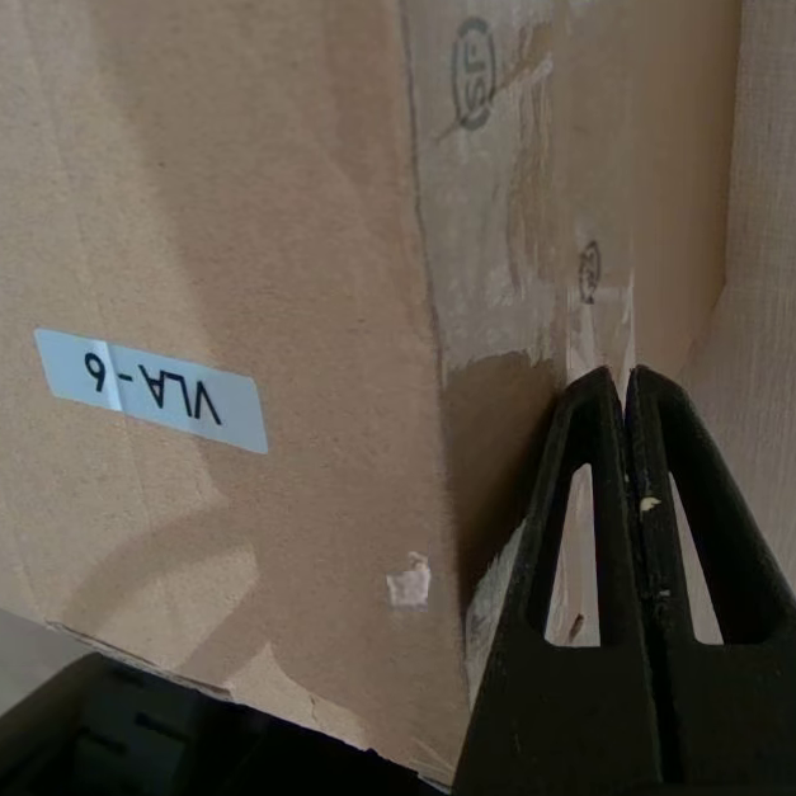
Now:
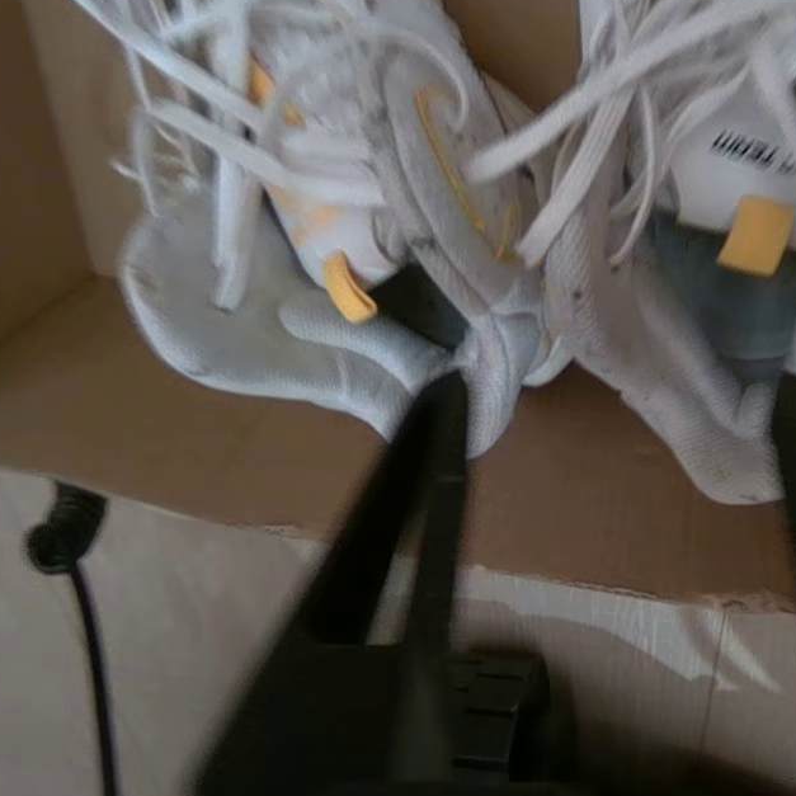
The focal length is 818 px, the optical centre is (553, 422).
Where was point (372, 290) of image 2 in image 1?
out of view
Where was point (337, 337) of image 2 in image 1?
out of view
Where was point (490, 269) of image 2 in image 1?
out of view
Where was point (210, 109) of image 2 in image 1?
out of view
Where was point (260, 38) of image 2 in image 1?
out of view
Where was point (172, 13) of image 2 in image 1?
out of view
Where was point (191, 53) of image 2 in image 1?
out of view
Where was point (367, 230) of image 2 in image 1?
out of view
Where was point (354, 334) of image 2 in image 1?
out of view
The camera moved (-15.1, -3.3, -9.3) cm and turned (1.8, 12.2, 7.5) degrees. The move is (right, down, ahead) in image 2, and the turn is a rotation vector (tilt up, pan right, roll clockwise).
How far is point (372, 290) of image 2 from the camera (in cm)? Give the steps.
Same point in image 1: out of view, so can't triangulate
Depth ≈ 17.7 cm
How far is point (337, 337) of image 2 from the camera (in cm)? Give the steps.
Same point in image 1: out of view, so can't triangulate
Depth ≈ 18.1 cm
